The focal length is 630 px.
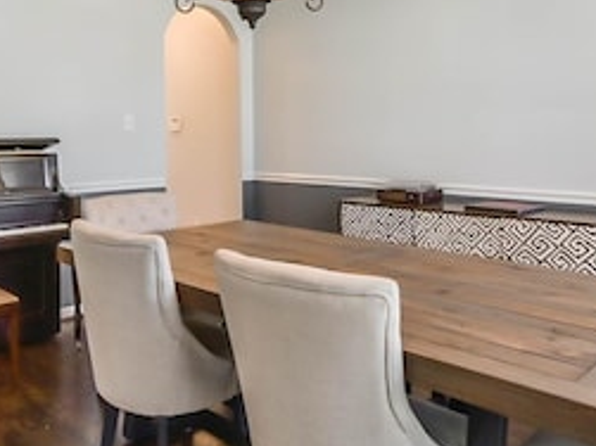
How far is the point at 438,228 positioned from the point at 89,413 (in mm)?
2064

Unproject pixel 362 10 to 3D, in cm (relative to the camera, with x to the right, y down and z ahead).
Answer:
(44, -152, 433)

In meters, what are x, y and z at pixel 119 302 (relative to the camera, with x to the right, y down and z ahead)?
(-0.55, 0.23, 1.96)

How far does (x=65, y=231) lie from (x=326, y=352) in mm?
2434

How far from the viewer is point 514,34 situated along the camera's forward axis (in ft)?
11.9

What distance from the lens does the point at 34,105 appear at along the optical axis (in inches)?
150

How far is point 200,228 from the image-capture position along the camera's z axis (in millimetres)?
2942

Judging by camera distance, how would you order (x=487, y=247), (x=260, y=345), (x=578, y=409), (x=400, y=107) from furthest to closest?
(x=400, y=107), (x=487, y=247), (x=260, y=345), (x=578, y=409)

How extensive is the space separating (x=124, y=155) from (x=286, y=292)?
3.24m

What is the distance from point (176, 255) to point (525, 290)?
119 centimetres

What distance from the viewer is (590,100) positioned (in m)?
3.42

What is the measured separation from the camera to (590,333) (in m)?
1.60

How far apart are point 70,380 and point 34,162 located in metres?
1.20

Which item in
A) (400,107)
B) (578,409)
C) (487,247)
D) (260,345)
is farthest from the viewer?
(400,107)

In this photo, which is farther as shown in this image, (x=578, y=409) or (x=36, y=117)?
(x=36, y=117)

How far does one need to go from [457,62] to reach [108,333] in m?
2.78

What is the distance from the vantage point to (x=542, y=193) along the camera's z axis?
3.66 metres

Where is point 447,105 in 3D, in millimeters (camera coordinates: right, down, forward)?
(923, -763, 3979)

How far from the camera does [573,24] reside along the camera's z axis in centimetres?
341

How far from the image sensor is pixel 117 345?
2.04m

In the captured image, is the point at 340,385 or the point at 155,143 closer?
the point at 340,385

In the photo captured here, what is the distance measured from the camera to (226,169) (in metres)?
5.38

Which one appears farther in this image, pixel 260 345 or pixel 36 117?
pixel 36 117
